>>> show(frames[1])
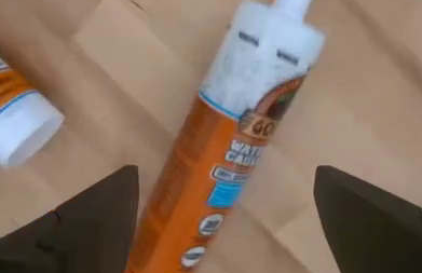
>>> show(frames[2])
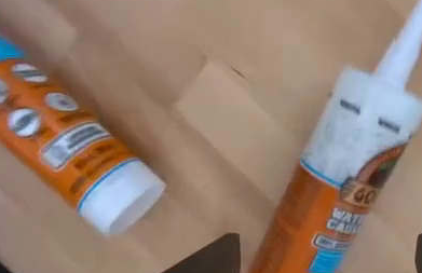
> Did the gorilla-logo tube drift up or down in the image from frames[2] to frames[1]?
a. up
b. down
a.
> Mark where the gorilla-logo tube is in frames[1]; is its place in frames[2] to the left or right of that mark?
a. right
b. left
a.
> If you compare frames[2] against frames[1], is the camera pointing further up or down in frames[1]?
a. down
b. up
a.
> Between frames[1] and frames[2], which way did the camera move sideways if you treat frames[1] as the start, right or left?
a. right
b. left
b.
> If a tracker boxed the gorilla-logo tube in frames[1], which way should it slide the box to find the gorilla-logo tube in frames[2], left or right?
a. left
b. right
b.
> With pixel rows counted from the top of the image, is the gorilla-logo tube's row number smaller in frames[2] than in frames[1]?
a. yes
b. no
b.
